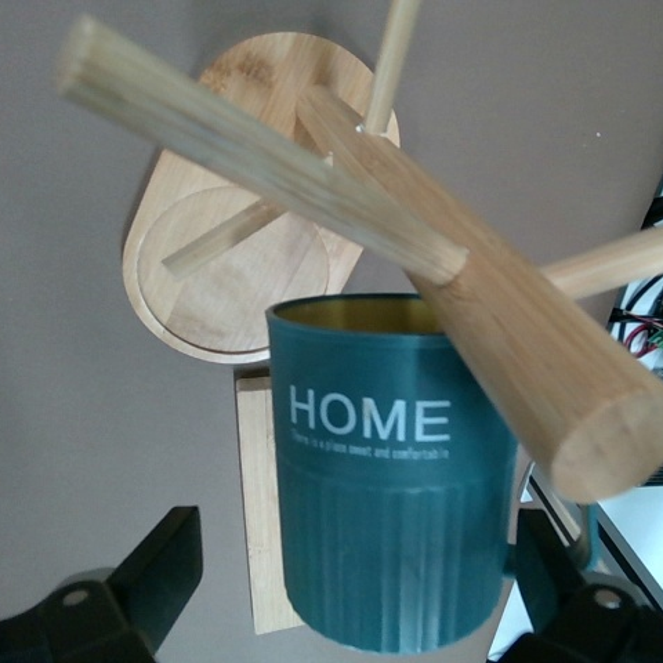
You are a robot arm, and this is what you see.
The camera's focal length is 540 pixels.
How much distance separates the camera from the dark teal mug at (x=391, y=468) in inches?
=> The camera is 5.4 in from the dark teal mug at (x=391, y=468).
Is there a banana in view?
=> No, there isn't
Should the jaws be shifted right to match up with the dark teal mug at (x=391, y=468)? Return a boolean.
=> True
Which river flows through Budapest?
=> The Danube flows through Budapest.
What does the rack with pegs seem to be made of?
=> Light-coloured wood
I need to point straight at the dark teal cup at (x=391, y=532). How much left/right, how much up/down in inches?
=> I'd say 0.4 in right and 0.5 in up.
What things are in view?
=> A mug, a wooden peg rack, black gripper fingers, some wires
